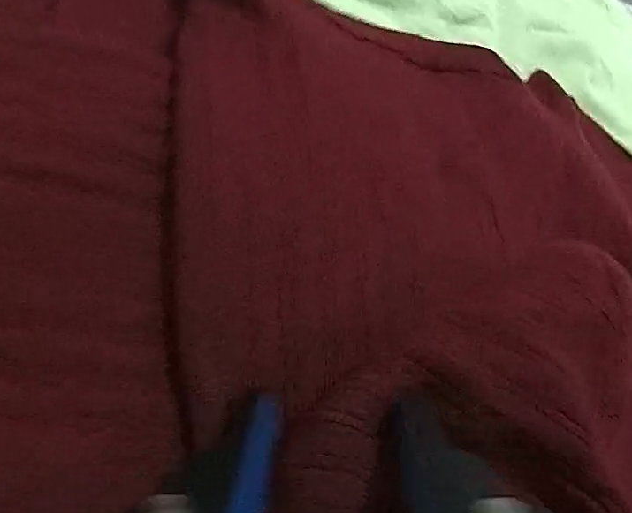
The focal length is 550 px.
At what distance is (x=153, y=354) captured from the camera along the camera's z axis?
0.374ft

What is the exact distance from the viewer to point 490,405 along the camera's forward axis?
0.117 metres

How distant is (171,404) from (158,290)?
1.06 inches

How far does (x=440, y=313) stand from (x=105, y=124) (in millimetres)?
104

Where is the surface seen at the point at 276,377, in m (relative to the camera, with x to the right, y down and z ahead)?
(-0.009, 0.027, 0.121)

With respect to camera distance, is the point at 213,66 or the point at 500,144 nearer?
the point at 213,66

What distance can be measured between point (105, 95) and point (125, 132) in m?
0.014

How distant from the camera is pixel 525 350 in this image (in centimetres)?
12.5

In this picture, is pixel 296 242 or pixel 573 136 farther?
pixel 573 136

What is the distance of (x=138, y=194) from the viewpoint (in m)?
0.130

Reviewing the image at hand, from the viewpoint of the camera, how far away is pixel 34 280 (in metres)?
0.105

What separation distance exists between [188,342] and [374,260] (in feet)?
0.192

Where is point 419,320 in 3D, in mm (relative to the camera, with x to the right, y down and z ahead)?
(28, 18, 147)

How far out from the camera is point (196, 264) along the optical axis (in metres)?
0.124

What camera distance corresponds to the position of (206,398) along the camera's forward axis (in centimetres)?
11.2

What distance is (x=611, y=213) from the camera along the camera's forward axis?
0.243 m

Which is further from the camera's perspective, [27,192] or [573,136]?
[573,136]

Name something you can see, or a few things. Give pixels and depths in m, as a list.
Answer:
- dark red knit sweater (11, 239): 0.106 m
